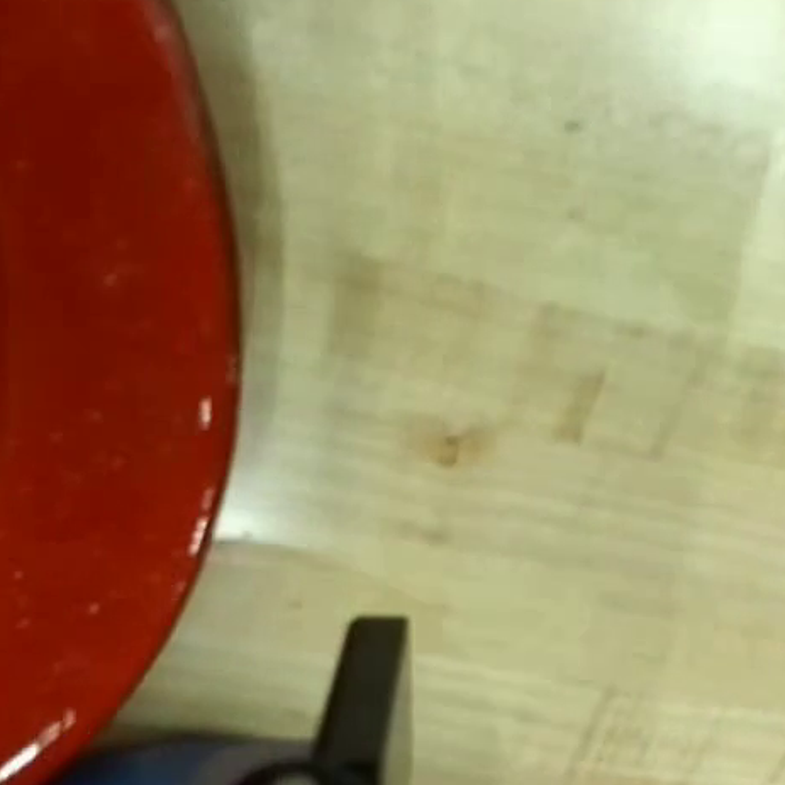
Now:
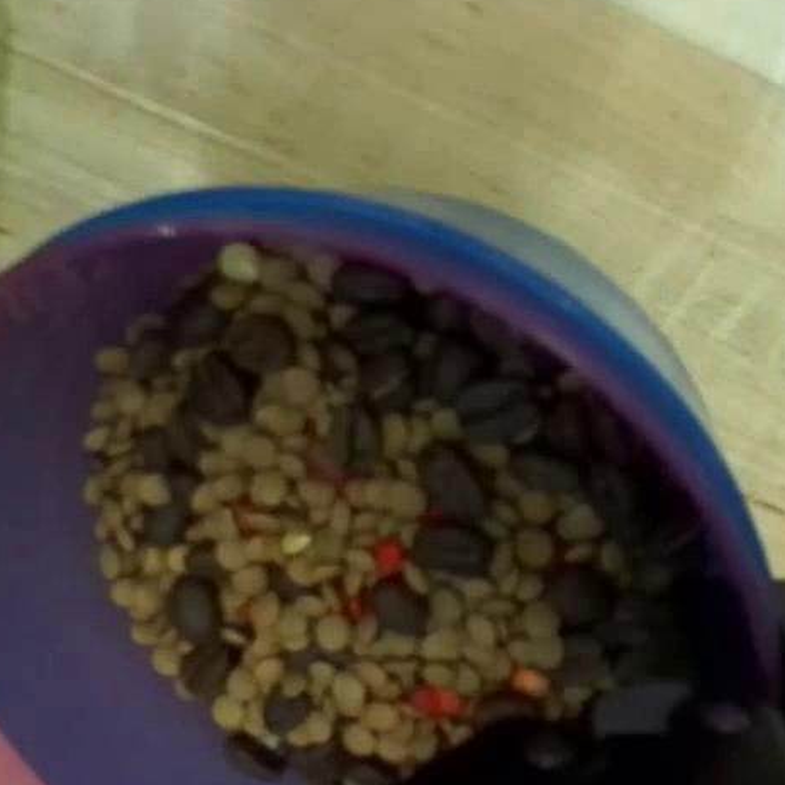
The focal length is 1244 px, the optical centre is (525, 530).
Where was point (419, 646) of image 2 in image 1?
out of view
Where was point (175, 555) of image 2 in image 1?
out of view
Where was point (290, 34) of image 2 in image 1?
out of view
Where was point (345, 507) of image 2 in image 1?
out of view
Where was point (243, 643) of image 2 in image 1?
out of view
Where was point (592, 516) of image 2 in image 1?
out of view
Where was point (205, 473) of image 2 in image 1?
out of view
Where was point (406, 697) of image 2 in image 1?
out of view
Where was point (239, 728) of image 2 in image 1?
out of view
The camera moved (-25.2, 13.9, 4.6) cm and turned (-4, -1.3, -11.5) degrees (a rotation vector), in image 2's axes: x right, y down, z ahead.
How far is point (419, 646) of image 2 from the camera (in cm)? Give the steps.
Same point in image 1: out of view, so can't triangulate
Estimated depth ≈ 19.3 cm
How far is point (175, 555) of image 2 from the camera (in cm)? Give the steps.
Same point in image 1: out of view, so can't triangulate
Estimated depth ≈ 19.4 cm
